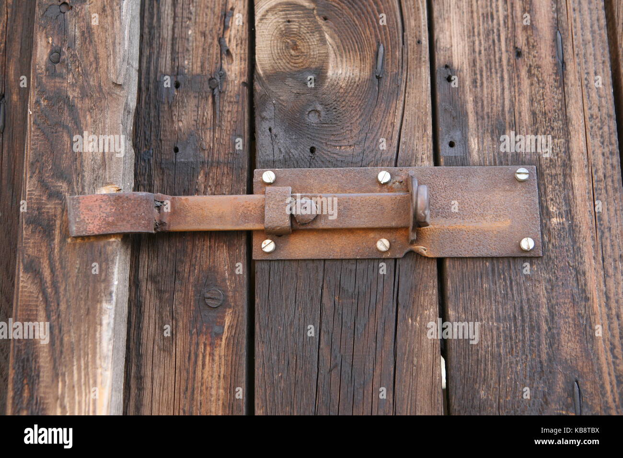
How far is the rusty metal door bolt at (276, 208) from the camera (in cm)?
50.6
